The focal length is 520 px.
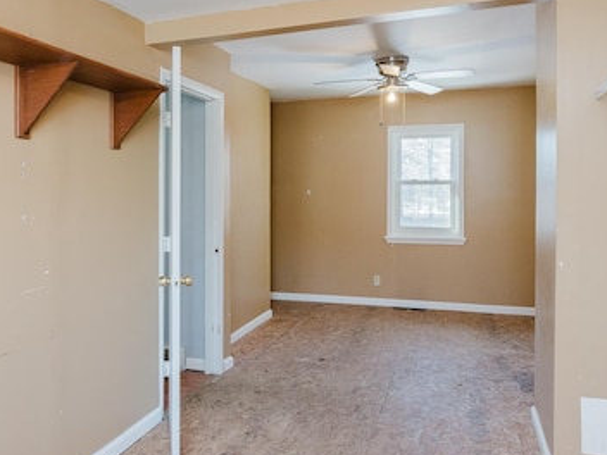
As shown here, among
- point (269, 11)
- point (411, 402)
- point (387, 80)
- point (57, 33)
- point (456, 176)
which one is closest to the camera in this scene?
point (57, 33)

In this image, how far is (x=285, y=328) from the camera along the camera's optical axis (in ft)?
16.8

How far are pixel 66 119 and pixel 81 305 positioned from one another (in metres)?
0.88

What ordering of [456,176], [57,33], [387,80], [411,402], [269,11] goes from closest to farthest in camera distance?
[57,33], [269,11], [411,402], [387,80], [456,176]

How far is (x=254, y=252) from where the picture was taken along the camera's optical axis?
495 cm

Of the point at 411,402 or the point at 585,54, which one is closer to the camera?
the point at 585,54

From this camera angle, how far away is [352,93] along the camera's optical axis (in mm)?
5485

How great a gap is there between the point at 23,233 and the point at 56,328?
1.57ft

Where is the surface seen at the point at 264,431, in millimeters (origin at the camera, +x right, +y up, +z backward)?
(-230, -1137, -3013)

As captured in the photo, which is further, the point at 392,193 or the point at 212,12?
the point at 392,193

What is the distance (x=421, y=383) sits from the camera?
12.4 feet

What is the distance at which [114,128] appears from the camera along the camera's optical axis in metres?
2.59

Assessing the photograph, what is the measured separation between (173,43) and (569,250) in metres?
2.29

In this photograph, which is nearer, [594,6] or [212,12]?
[594,6]

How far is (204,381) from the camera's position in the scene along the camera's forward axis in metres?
3.76

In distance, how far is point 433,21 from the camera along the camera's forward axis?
3166mm

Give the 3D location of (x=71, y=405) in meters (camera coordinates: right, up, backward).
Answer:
(-1.08, -0.82, -2.42)

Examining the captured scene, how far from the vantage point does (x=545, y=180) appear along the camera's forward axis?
8.77 feet

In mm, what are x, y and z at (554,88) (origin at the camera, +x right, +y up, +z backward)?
(1132, 638, -2396)

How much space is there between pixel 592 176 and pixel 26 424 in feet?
8.60

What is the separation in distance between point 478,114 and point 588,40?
135 inches

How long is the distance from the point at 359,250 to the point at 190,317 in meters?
2.58

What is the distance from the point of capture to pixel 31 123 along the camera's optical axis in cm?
203
